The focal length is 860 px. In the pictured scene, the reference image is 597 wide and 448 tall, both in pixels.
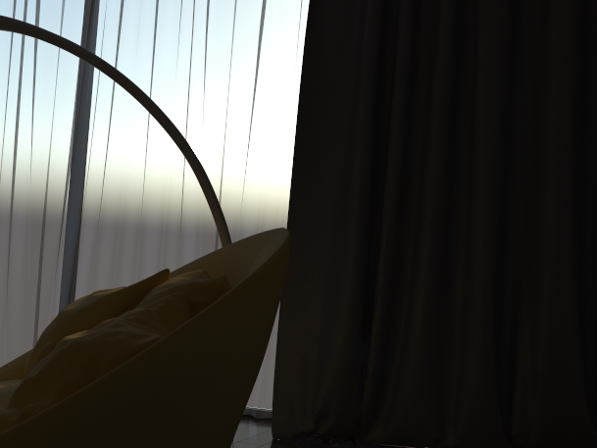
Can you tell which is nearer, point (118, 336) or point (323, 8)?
point (118, 336)

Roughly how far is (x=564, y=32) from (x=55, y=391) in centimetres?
272

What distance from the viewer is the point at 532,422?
393cm

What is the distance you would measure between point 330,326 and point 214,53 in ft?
5.71

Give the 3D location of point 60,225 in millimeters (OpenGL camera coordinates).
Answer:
(-1369, -11, -5230)

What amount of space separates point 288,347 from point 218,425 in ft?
6.44

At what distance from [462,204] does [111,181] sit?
208cm

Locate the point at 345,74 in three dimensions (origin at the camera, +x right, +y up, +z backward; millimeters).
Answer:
(235, 737, -4270)

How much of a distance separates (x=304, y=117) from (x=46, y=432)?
8.43 feet

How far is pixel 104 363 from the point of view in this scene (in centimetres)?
216

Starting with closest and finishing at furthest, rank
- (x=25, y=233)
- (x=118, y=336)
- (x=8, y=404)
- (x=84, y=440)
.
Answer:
(x=84, y=440) → (x=118, y=336) → (x=8, y=404) → (x=25, y=233)

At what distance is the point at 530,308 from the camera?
3.94 metres

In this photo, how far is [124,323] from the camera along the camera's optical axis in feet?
7.63

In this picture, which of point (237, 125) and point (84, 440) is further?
point (237, 125)

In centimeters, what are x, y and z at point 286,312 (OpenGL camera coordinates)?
(-5, -43, -426)

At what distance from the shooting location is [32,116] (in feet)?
17.3

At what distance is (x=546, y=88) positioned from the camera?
3.86m

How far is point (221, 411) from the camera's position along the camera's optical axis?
2285 millimetres

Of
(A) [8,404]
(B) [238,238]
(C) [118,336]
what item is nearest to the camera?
(C) [118,336]

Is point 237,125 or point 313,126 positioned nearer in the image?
point 313,126

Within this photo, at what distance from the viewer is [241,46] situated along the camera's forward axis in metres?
4.83

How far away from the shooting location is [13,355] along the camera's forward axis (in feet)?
17.2

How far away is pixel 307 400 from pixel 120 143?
1896 mm
